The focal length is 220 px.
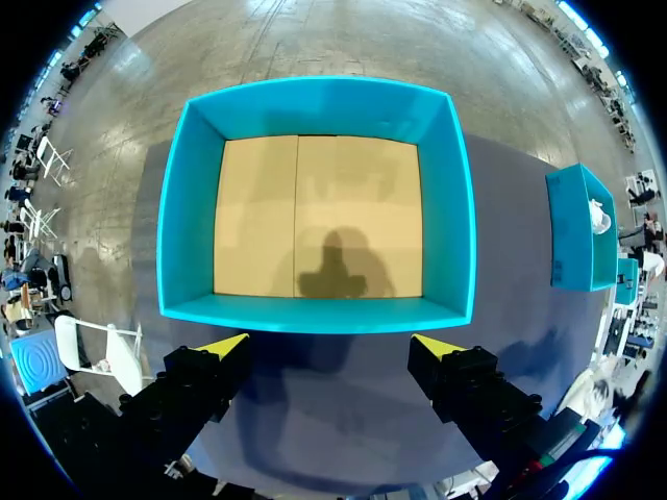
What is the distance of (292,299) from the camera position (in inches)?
12.92

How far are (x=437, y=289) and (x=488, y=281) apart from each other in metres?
0.16

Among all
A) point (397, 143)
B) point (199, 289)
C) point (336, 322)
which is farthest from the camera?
point (397, 143)

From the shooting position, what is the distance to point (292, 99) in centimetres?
24.9

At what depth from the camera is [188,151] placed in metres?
0.24

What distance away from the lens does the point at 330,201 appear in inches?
13.54

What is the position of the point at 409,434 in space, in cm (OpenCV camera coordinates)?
(17.3, 39.9, 34.6)

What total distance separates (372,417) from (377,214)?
0.39 metres

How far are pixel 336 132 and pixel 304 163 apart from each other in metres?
0.08

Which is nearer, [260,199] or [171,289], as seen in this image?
[171,289]

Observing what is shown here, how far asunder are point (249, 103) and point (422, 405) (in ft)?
2.02

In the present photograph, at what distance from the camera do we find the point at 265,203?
0.34 meters

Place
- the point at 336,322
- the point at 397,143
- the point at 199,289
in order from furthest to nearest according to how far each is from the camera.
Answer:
1. the point at 397,143
2. the point at 199,289
3. the point at 336,322

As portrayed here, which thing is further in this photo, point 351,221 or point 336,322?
point 351,221

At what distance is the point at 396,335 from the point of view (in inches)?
13.63

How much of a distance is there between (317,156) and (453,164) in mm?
217

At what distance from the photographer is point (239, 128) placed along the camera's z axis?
308 mm

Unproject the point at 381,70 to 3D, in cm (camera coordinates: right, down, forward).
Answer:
(11.1, -40.6, 34.7)

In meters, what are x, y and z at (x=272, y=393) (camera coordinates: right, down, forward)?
(-0.111, 0.259, 0.346)

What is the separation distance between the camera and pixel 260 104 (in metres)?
0.25

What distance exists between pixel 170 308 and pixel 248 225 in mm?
184

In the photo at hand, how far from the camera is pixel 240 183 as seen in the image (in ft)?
1.13

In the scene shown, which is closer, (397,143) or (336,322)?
(336,322)
